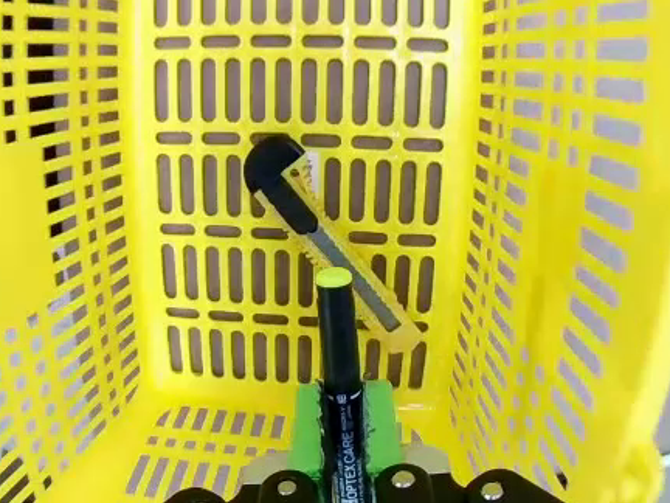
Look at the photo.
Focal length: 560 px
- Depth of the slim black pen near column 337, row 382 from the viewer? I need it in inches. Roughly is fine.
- 5 inches
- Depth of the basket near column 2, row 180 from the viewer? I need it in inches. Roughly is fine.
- 8 inches
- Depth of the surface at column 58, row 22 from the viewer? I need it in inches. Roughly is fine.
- 9 inches
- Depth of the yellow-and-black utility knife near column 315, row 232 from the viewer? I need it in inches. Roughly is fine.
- 12 inches
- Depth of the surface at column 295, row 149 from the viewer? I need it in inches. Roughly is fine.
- 11 inches
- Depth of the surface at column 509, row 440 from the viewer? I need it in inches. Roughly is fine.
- 9 inches
